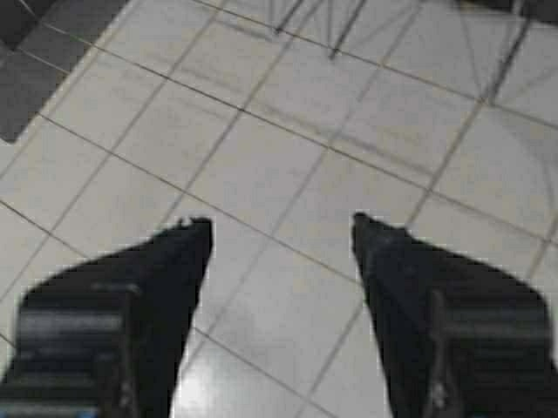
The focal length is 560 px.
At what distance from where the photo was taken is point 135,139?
158.3cm

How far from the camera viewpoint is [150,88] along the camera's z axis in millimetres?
1644

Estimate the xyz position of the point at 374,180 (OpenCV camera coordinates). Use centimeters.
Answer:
(18.0, -3.5, 138.6)

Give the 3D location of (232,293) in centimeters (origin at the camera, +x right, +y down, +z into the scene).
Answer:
(-16.6, 23.7, 134.7)

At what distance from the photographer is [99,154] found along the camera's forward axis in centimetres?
158.8

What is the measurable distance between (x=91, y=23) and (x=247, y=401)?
127.8 cm

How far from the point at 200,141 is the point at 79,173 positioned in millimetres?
363

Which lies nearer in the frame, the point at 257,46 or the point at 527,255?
the point at 527,255

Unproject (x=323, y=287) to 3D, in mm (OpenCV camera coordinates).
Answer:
(52, 217, 1307)

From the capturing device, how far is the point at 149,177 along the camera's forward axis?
5.001 ft

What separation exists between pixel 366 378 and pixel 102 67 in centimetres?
119.9

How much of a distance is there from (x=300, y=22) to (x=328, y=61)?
0.170 meters

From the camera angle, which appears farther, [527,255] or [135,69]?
[135,69]

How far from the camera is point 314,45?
1583 mm

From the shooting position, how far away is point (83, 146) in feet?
5.286

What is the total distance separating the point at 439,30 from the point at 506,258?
65.5 centimetres

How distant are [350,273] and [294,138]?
39.8cm

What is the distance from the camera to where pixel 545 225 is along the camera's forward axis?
1263mm

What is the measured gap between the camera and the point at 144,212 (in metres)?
1.485

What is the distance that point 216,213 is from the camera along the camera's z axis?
56.58 inches
